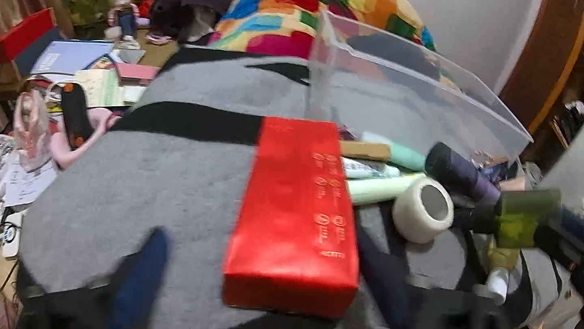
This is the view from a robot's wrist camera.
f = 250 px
[request] How far from the camera would you say the red packet is?
A. 0.041 m
B. 0.062 m
C. 0.093 m
D. 0.140 m
[reply] C
[request] I need the width of the red packet.
A. 0.052 m
B. 0.025 m
[reply] A
